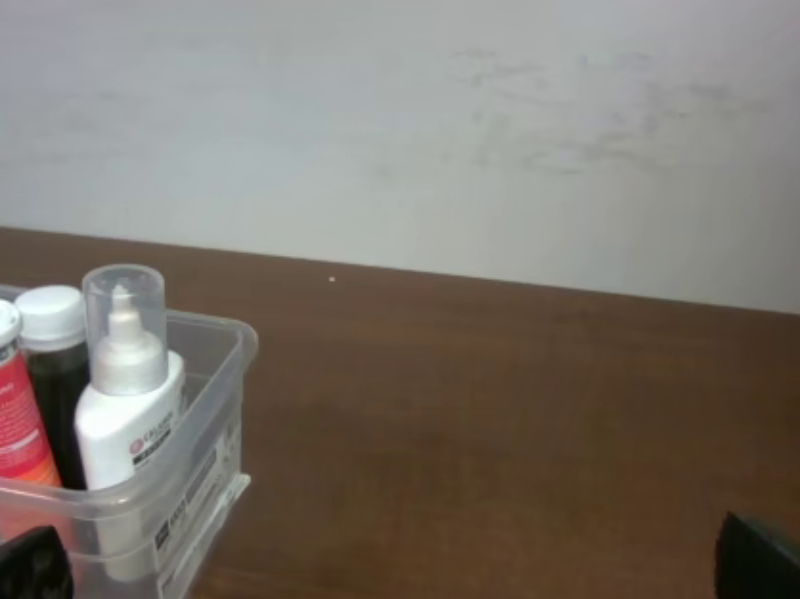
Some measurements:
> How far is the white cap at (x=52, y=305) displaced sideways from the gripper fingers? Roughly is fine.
6in to the left to line up with the white cap at (x=52, y=305).
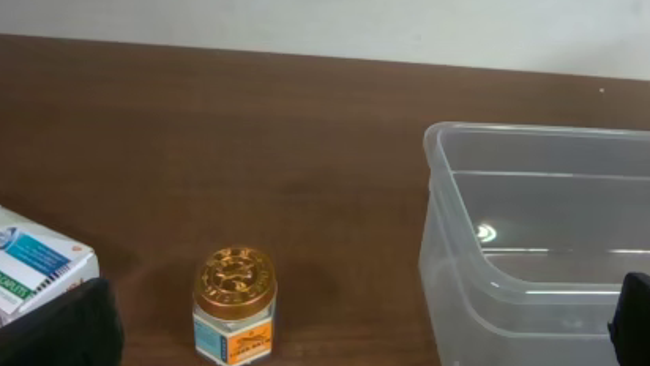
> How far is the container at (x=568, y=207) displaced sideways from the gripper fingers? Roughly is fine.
5in to the right to line up with the container at (x=568, y=207).
